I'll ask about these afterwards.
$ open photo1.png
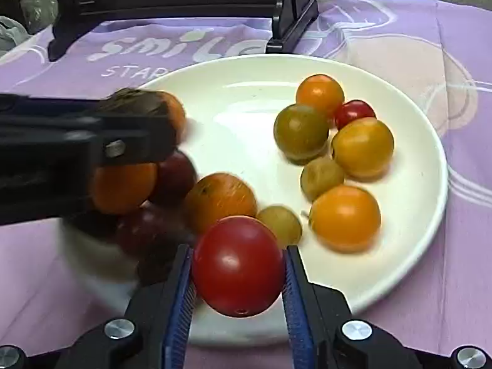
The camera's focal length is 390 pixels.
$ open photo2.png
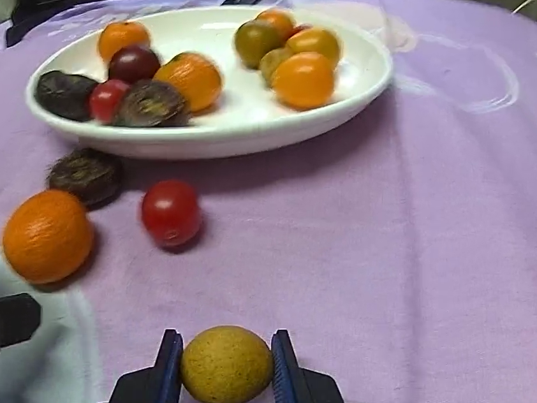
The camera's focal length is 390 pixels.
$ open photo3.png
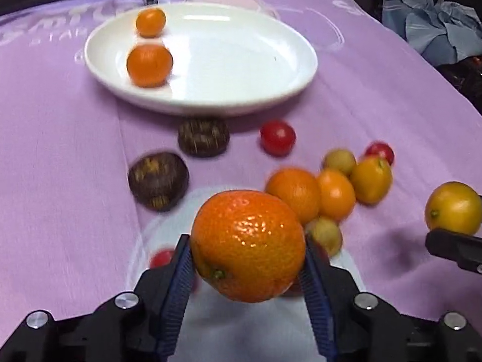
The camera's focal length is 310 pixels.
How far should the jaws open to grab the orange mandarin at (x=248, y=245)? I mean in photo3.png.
The orange mandarin at (x=248, y=245) measures 4.0 cm across.
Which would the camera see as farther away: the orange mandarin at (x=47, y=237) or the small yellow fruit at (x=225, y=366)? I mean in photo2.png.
Of the pair the orange mandarin at (x=47, y=237) and the small yellow fruit at (x=225, y=366), the one farther out is the orange mandarin.
